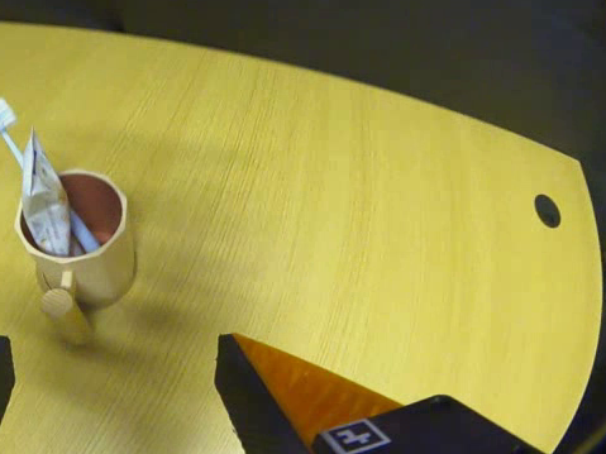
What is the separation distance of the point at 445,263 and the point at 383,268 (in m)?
0.082

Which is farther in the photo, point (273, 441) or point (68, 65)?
point (68, 65)

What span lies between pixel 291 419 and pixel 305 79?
0.485m

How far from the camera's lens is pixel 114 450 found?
25.8 cm

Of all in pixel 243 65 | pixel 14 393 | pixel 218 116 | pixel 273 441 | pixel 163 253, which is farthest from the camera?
pixel 243 65

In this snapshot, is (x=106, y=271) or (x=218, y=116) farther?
(x=218, y=116)

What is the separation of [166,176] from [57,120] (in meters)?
0.157

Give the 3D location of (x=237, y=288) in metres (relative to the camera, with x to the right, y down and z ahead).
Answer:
(-0.055, 0.061, 0.351)

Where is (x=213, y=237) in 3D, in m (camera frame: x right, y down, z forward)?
(-0.082, 0.010, 0.367)

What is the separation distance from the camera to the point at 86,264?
237mm

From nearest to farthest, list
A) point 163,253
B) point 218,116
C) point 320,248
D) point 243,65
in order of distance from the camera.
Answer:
point 163,253
point 320,248
point 218,116
point 243,65

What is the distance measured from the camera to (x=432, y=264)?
41.9 cm

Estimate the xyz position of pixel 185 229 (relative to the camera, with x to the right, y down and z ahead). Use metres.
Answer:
(-0.108, 0.003, 0.363)

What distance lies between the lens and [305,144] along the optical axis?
45.0cm

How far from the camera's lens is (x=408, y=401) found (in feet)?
1.139

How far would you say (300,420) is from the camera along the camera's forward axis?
0.103 m

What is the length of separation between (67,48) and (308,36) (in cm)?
33.5

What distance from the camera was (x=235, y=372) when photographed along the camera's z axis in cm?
13.8

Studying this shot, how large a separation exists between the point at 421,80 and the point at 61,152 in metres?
0.458

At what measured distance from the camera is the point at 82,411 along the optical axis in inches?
10.36

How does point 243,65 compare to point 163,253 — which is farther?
point 243,65

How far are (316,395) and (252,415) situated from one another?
0.070ft

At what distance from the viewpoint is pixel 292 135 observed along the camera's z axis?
452 millimetres
